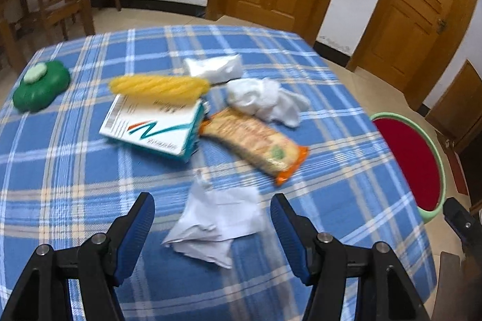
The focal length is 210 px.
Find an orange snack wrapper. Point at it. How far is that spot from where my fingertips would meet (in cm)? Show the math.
Where the fingertips would meet: pixel (214, 196), depth ≈ 13.1 cm
Orange snack wrapper: pixel (254, 144), depth ≈ 18.0 cm
Forward = object depth − fingertip depth = 18.0 − 13.1 = 4.9 cm
Right of the fingertips ≈ 3.4 cm
Down from the fingertips ≈ -3.2 cm
Total distance = √(forward² + right² + down²) = √(4.9² + 3.4² + (-3.2)²) = 6.8 cm
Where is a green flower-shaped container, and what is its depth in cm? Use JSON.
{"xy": [41, 86], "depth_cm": 19.3}
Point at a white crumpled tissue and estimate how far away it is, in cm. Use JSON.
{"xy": [266, 101], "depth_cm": 19.6}
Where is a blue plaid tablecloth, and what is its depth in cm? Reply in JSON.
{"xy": [46, 175], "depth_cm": 15.7}
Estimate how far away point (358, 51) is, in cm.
136.6
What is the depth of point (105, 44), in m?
0.299
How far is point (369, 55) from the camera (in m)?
1.482
